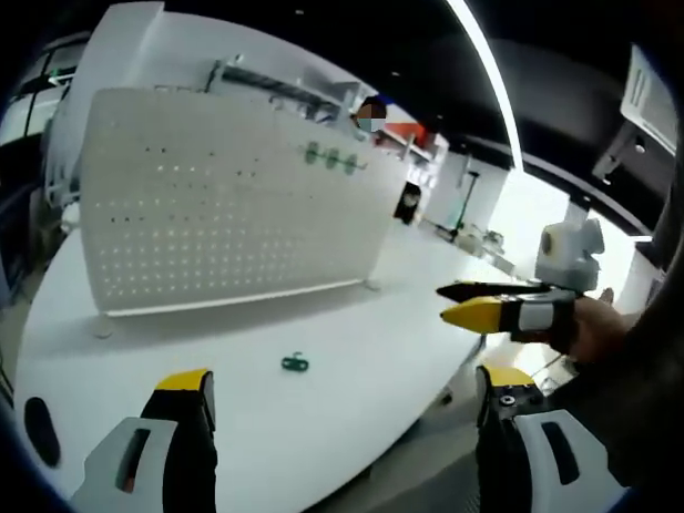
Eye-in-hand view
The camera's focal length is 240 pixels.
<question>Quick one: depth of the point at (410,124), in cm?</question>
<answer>roughly 403 cm</answer>
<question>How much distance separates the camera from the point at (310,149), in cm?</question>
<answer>roughly 40 cm</answer>
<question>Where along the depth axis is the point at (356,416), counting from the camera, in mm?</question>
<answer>roughly 288 mm</answer>
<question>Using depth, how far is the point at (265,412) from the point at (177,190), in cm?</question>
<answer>roughly 34 cm</answer>
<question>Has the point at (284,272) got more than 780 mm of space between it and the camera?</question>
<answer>no</answer>
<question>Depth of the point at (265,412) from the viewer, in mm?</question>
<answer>roughly 252 mm</answer>
